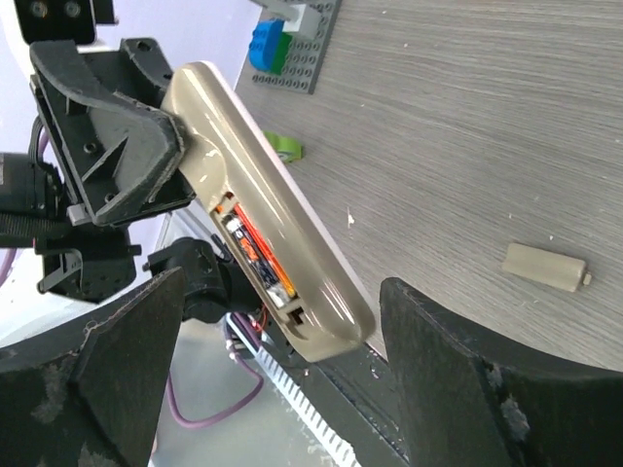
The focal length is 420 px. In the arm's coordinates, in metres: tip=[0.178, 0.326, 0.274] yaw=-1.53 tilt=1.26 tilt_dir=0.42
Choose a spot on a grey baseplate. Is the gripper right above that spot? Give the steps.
Grey baseplate: at (296, 80)
Going straight down, the gripper lands at: (304, 284)
Error right in the image ≈ -0.248 m
Error up in the image ≈ 0.288 m
Image right, in the arm's axes = (cos(yaw), sin(yaw)) = (cos(-1.53), sin(-1.53)) = (0.041, -0.999)
Image up, in the arm's axes = (-sin(yaw), cos(yaw)) = (0.999, 0.041)
Move = error right · image right + error up · image up = -0.248 · (0.041, -0.999) + 0.288 · (0.999, 0.041) = (0.278, 0.260) m
Goal = tip + move = (0.178, 0.326) + (0.278, 0.260) = (0.456, 0.586) m
Distance to move = √(0.278² + 0.260²) = 0.381 m
Lined up (within 0.02 m)? 0.381 ≥ 0.02, so no
